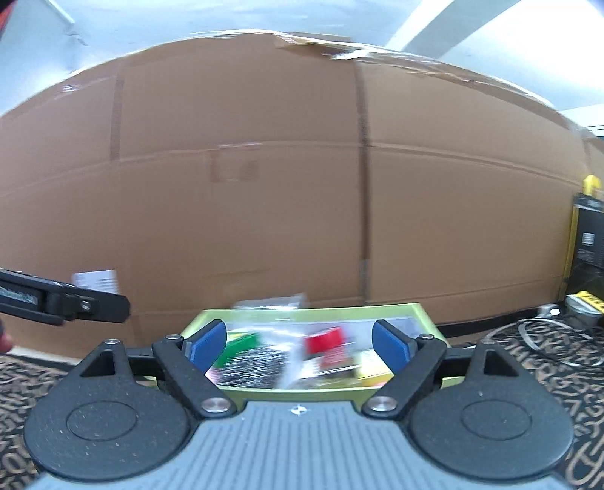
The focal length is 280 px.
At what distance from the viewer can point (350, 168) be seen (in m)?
0.34

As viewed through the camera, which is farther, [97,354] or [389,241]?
[389,241]

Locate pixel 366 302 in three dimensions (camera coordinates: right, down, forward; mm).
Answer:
(90, 64, 379)

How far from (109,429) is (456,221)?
1.429 feet

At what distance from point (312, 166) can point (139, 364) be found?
1.005 ft

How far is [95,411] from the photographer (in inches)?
1.66

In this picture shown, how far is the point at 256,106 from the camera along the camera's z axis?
0.31m

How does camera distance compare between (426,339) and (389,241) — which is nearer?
(426,339)

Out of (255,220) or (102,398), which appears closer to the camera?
(102,398)

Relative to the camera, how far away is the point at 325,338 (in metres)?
0.29

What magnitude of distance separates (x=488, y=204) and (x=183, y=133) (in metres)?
0.46

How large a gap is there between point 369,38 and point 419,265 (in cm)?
149.8

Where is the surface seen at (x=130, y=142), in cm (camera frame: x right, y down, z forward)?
(-22.5, -15.0, 29.9)

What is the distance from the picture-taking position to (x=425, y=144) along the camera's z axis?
13.53 inches

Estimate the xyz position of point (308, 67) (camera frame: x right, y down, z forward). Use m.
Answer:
(0.009, -0.247, 0.308)

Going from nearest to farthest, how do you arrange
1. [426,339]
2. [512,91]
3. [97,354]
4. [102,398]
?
[102,398] → [97,354] → [426,339] → [512,91]

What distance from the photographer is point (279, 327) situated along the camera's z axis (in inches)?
13.28

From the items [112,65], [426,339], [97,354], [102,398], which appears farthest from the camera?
[112,65]

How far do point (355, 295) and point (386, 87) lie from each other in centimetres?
29.4

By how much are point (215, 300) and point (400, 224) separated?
0.27 metres

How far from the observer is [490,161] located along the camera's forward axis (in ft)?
1.17

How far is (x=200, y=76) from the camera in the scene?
0.29m

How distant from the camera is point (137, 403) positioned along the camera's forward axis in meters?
0.05
